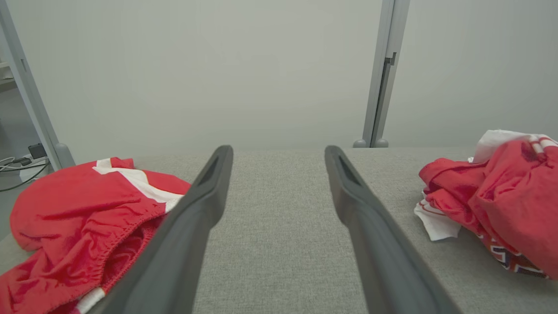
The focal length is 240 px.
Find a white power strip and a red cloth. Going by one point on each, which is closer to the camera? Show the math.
White power strip: pixel (27, 173), depth ≈ 100.5 cm
Red cloth: pixel (523, 198), depth ≈ 18.1 cm
Compare the depths: 18.1 < 100.5
Closer: red cloth
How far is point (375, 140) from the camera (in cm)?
77.2
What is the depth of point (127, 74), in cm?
66.7
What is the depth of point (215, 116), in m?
0.727
